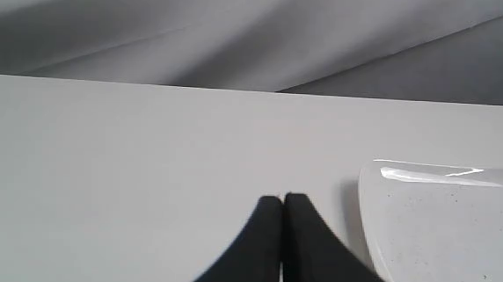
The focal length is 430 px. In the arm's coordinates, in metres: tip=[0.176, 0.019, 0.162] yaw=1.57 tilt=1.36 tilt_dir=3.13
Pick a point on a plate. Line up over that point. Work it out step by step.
Plate: pixel (466, 254)
Spot straight below the gripper: below the image
Offset right in the image ≈ 0.176 m
Offset up in the image ≈ 0.183 m
Image right, in the arm's axes = (cos(yaw), sin(yaw)) = (cos(1.57), sin(1.57)) = (0.001, 1.000)
Image up, in the arm's axes = (-sin(yaw), cos(yaw)) = (-1.000, 0.001)
Move = offset right × image right + offset up × image up = 0.176 × (0.001, 1.000) + 0.183 × (-1.000, 0.001) = (-0.183, 0.176) m
New position = tip + move = (0.176, 0.019) + (-0.183, 0.176) = (-0.007, 0.195) m
Length of the move = √((-0.183)² + 0.176²) = 0.254 m
Lined up before moving (within 0.02 m)? 0.254 ≥ 0.02, so no
